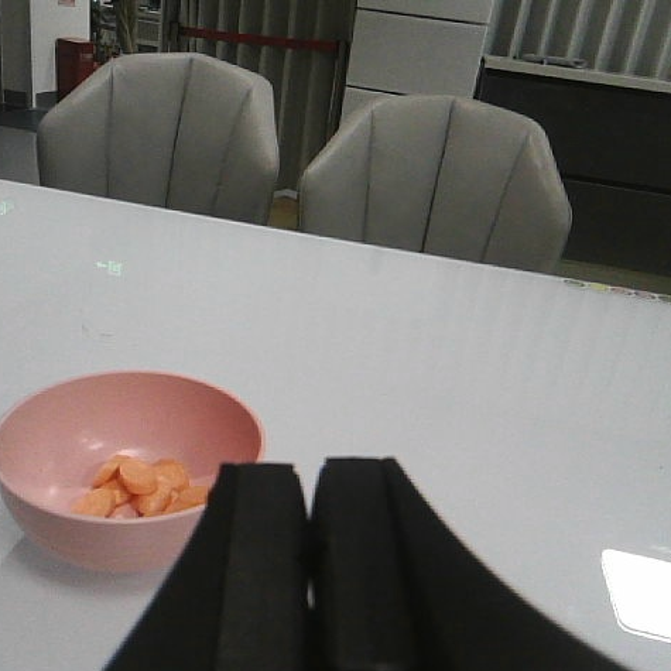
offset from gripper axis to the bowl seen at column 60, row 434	Left 133 millimeters, down 122 millimeters.
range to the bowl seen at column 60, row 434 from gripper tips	301 millimeters.
